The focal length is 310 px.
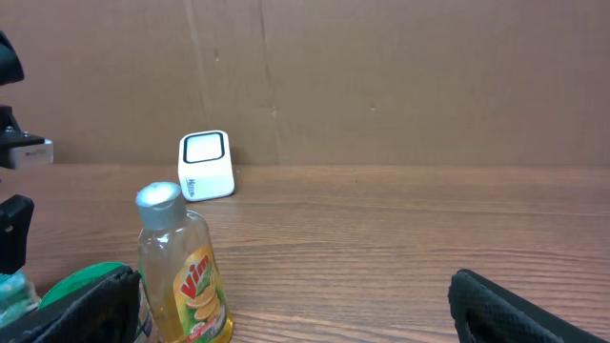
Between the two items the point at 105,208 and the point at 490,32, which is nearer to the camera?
the point at 490,32

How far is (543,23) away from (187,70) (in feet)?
2.041

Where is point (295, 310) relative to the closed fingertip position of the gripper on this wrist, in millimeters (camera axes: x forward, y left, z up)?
(219, 6, -108)

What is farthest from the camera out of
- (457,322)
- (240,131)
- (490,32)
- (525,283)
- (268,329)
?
(240,131)

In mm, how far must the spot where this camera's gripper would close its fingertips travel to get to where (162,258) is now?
166

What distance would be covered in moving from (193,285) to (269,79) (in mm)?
443

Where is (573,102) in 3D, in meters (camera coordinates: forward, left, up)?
(0.510, -0.452, 0.113)

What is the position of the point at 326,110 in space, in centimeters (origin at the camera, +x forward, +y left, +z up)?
(59.7, -4.7, 11.4)

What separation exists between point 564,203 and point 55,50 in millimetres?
989

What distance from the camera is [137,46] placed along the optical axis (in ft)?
2.022

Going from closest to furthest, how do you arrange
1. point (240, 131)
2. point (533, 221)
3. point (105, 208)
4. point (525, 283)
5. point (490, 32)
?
point (525, 283) → point (533, 221) → point (490, 32) → point (105, 208) → point (240, 131)

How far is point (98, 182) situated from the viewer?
2.122 ft

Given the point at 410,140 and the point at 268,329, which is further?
the point at 410,140

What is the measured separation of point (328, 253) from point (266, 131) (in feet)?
1.077

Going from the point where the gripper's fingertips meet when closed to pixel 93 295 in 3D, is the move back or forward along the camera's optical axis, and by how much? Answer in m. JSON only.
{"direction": "back", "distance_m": 0.022}

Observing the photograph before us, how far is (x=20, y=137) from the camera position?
299mm

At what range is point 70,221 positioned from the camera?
1.674 feet

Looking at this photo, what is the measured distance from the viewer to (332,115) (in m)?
0.598

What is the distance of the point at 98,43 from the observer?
632 millimetres

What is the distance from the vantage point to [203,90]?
62.7cm

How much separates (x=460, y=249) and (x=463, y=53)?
0.329 m

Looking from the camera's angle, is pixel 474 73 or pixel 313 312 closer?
pixel 313 312

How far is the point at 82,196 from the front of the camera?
1.935 ft

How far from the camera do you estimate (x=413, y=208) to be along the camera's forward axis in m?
0.468

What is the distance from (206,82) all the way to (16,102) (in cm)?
51.1

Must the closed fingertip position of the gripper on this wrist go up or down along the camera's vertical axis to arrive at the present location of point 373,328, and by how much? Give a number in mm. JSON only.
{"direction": "down", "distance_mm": 114}

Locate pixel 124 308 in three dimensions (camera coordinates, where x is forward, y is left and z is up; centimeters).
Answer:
(8.1, 4.7, -3.7)
